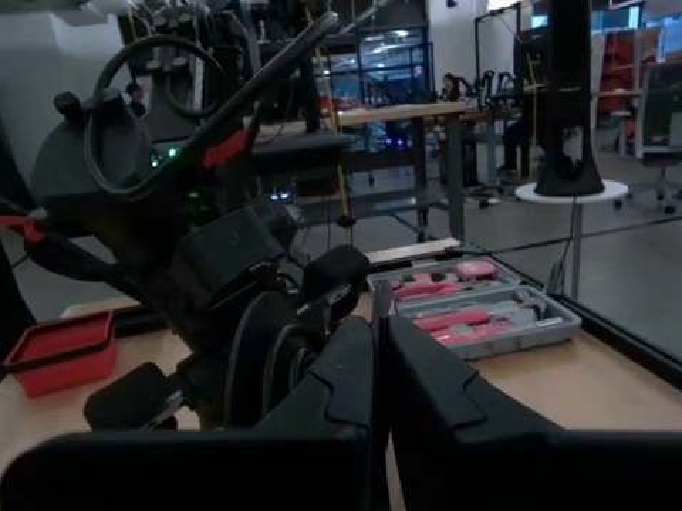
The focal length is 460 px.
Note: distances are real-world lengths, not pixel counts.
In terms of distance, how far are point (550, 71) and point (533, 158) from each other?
266.6 cm

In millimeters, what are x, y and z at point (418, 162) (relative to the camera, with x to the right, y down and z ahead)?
(536, -645, 3228)

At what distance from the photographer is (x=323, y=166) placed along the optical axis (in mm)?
1154

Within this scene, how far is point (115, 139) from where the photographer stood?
0.243 metres

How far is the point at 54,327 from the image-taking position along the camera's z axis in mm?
623

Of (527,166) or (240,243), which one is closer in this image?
(240,243)

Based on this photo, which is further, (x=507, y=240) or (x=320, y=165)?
(x=507, y=240)

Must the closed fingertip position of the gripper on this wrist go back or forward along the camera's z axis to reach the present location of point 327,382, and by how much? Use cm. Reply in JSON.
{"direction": "back", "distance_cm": 3.8}

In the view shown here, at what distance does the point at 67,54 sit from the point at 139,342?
5.339 m

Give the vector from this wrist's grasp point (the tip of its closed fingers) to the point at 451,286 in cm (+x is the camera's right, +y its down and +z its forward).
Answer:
(14.9, 2.5, 55.8)

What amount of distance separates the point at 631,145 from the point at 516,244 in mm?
1783

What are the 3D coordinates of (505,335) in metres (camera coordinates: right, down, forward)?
(0.182, 0.089, 0.517)

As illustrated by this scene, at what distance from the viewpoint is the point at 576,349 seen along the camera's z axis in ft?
1.682

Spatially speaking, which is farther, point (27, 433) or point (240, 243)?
point (27, 433)

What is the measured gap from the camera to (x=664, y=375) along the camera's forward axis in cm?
44.4

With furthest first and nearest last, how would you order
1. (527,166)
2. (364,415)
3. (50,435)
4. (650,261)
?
(527,166) → (650,261) → (50,435) → (364,415)

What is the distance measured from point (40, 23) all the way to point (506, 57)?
15.671 feet

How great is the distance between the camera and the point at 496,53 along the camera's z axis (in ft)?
16.172

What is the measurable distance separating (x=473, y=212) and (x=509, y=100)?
102.3 cm

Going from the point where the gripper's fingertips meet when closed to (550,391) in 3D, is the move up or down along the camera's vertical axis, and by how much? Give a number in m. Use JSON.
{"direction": "down", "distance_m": 0.113}

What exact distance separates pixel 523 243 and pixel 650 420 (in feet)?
9.386

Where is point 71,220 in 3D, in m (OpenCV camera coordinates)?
(-0.143, -0.018, 0.242)

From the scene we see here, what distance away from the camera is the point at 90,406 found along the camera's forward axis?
8.59 inches

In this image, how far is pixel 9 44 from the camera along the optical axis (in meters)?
4.416

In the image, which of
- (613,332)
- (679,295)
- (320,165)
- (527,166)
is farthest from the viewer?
(527,166)

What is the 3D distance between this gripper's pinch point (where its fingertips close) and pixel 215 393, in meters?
0.159

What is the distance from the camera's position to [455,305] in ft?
1.994
